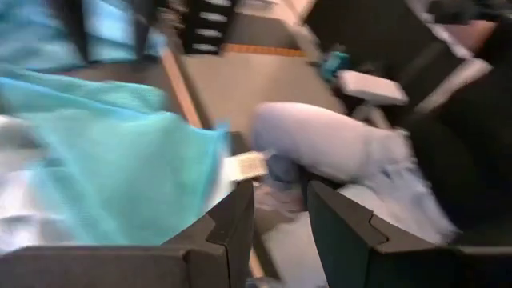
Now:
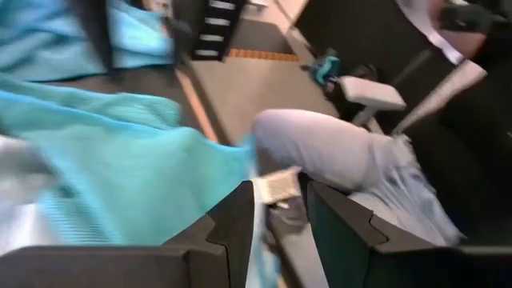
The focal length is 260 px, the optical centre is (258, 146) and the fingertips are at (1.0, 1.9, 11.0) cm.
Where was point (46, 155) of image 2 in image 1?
[38, 132]
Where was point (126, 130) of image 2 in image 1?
[109, 113]
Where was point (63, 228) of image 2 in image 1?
[49, 194]
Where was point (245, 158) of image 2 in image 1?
[218, 139]
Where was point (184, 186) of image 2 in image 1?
[163, 163]
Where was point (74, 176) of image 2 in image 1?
[61, 151]
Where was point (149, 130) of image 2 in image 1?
[131, 114]
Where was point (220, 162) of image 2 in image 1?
[197, 144]
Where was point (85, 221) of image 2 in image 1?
[68, 189]
